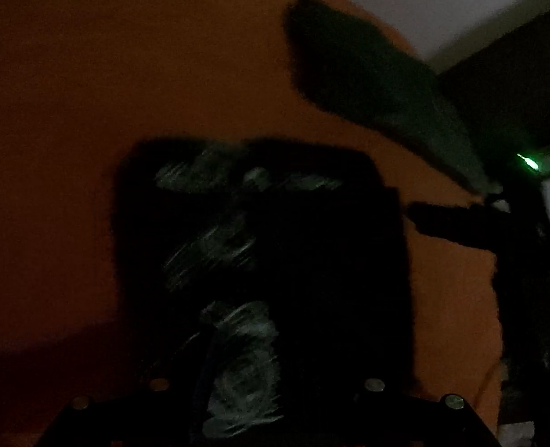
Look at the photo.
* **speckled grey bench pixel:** No speckled grey bench in this image
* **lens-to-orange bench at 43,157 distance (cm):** 13.2
